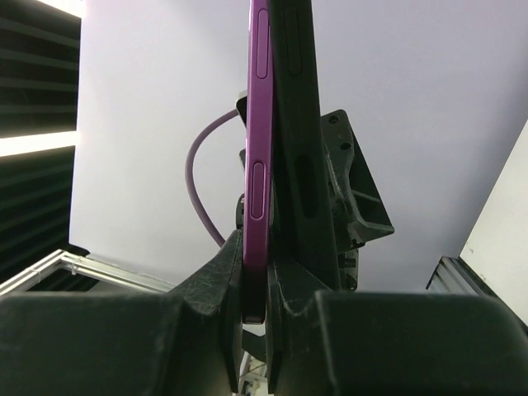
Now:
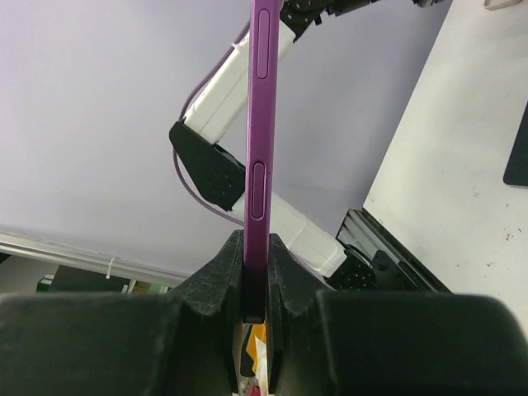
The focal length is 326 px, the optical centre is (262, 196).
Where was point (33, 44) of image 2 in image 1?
[138, 104]
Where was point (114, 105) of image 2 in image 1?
[202, 152]
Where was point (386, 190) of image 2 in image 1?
[489, 241]
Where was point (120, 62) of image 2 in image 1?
[209, 114]
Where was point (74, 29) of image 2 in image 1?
[171, 88]
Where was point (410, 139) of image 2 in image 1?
[520, 185]
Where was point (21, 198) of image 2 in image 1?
[123, 235]
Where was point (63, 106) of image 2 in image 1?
[159, 155]
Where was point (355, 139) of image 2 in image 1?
[449, 180]
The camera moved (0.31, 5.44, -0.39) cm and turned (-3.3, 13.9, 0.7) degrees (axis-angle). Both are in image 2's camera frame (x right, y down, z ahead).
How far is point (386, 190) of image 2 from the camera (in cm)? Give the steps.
Match in image 1: (489, 241)
Lens distortion: small
Corrected for the turn = (489, 241) rotated by (3.3, -13.9, -0.7) degrees = (386, 216)
Shift in y = 216 − 190 = 26 px
Pixels from centre = 216 − 196 = 20 px
Depth = (focal length × move down − pixels from centre × move ahead) / shift = (326 × 5.44 − 20 × (-0.39)) / 26 = (1773.44 − (-7.8)) / 26 = 1781.24 / 26 = 68.5 cm
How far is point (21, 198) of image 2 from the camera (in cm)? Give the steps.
Match in image 1: (123, 235)
Lens distortion: small
Corrected for the turn = (123, 235) rotated by (3.3, -13.9, -0.7) degrees = (18, 223)
Shift in y = 223 − 198 = 25 px
Pixels from centre = 223 − 196 = 27 px
Depth = (focal length × move down − pixels from centre × move ahead) / shift = (326 × 5.44 − 27 × (-0.39)) / 25 = (1773.44 − (-10.53)) / 25 = 1783.97 / 25 = 71.4 cm
